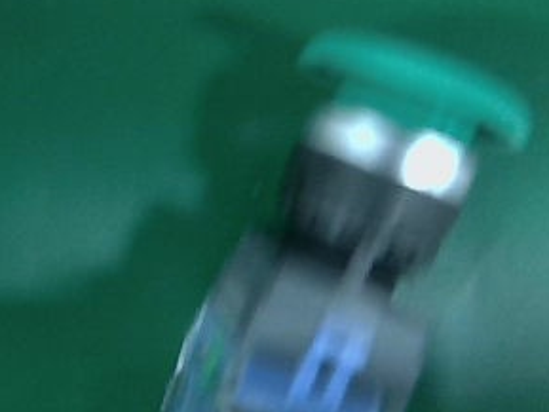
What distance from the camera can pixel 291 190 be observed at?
0.526 feet

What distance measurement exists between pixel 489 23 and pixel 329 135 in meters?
0.042

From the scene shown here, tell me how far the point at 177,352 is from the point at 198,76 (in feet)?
0.166

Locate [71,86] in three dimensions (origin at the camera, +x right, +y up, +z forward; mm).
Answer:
(-36, 21, 154)

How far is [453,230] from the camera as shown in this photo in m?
0.174

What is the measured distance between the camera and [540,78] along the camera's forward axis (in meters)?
0.176

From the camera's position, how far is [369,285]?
0.504 feet

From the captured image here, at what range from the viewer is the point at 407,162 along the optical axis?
14.9cm

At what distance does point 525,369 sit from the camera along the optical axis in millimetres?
179

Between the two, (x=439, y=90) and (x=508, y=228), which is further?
(x=508, y=228)

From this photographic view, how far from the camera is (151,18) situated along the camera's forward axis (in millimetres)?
157

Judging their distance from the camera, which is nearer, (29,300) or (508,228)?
(29,300)

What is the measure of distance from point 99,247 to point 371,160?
0.164 feet

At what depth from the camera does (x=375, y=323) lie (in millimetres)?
152

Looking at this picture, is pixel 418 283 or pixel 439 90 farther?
pixel 418 283

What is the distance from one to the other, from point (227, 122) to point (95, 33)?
28 mm

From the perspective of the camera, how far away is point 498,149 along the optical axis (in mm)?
175

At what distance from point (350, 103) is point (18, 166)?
5.9cm

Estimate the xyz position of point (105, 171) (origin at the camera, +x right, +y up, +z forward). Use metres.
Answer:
(-0.030, 0.006, 0.156)

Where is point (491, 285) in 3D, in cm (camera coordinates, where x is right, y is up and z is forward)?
(4.2, -1.6, 17.6)

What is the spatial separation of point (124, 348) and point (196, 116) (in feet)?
0.146
